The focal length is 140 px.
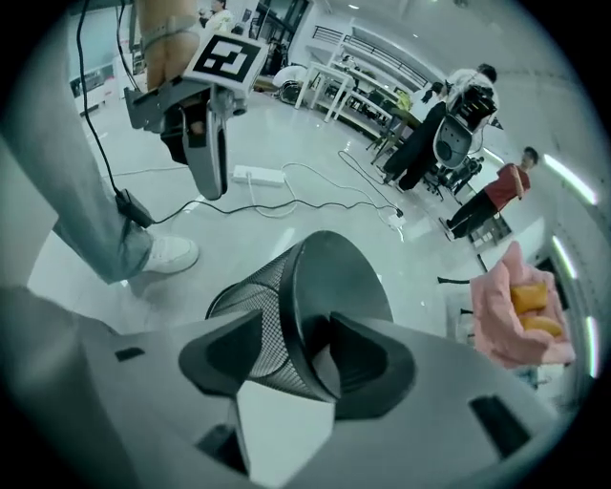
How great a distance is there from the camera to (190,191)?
46.5cm

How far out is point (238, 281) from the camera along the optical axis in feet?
1.255

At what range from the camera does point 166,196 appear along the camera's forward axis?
1.379 ft

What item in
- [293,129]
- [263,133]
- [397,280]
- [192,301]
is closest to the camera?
[192,301]

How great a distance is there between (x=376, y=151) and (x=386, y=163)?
2.709ft

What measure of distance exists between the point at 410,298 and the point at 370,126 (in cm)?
345.1

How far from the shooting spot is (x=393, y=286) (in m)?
0.578

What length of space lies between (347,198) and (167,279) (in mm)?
879

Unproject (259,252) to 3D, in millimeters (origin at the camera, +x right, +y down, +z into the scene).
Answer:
(-123, 28, 447)

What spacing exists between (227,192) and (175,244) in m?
0.294

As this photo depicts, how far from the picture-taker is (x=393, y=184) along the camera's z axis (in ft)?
4.135

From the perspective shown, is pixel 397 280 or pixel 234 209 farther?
pixel 397 280

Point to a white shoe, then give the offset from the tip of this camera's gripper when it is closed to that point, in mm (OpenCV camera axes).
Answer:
[166,253], offset (-334, -27, 191)

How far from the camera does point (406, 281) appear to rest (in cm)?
62.6

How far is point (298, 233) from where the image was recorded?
53.5 centimetres

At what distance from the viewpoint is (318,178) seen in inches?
31.06

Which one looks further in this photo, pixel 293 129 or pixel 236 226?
pixel 293 129

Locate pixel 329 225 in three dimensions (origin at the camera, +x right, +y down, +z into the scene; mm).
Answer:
(137, -77, 615)
